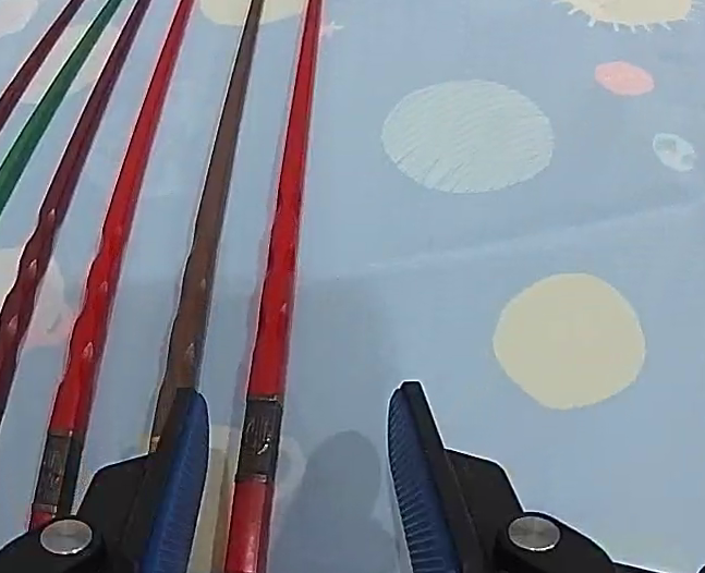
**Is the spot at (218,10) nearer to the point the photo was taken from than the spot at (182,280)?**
no

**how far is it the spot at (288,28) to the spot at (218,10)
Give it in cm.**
3.4 centimetres

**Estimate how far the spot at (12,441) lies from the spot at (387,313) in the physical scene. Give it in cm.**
9.7 centimetres

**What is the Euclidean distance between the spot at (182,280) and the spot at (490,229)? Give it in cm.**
8.0 centimetres

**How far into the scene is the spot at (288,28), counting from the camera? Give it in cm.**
22.8 centimetres

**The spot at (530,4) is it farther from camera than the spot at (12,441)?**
yes

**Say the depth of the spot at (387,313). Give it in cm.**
16.0 centimetres

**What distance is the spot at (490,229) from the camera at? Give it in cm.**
17.0 centimetres

